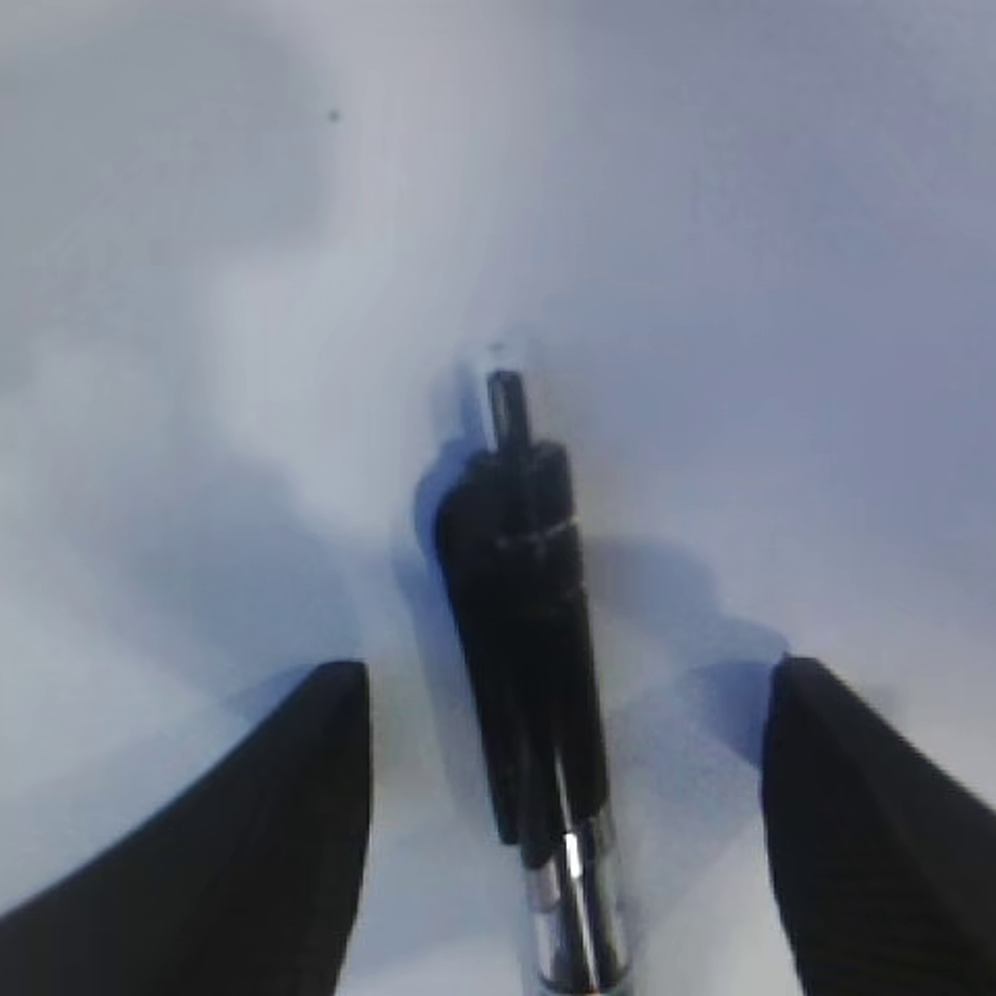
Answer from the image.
fingertip-to-pen at (532, 665) distance	1.3 centimeters
